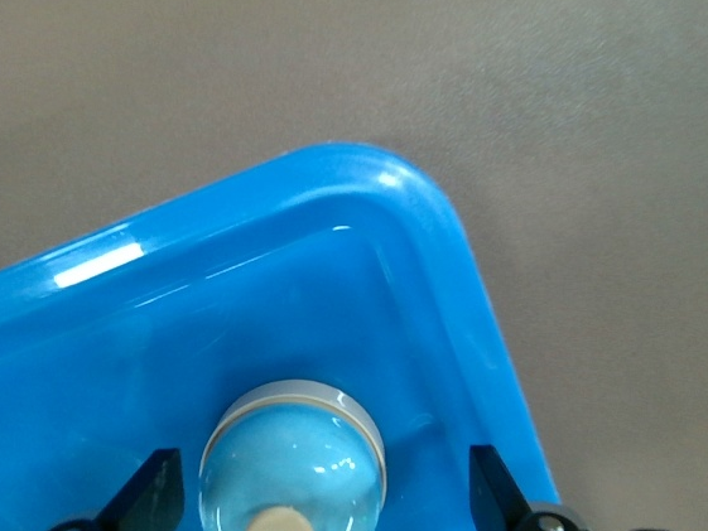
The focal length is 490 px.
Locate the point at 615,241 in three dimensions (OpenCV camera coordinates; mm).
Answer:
(90, -8, 167)

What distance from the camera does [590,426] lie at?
17.4cm

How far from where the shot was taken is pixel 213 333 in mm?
168

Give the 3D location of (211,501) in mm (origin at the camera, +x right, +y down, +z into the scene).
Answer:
(-42, 69, 141)

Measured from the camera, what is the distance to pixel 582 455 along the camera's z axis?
0.576 feet

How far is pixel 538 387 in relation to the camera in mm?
172

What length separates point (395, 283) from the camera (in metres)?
0.166

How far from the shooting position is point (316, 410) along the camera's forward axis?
0.152 metres

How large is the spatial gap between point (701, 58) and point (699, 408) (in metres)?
0.121

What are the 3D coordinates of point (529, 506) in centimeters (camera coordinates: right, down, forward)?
(4.4, 6.1, 12.1)

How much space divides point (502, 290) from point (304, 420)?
0.262ft

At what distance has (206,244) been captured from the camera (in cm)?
13.5

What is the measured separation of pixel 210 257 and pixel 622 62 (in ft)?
0.488

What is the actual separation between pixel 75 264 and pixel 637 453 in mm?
197

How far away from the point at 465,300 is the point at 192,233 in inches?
3.02

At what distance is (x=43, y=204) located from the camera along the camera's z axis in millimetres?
165

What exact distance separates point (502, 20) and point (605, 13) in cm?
3.3

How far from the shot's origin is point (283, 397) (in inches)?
6.24
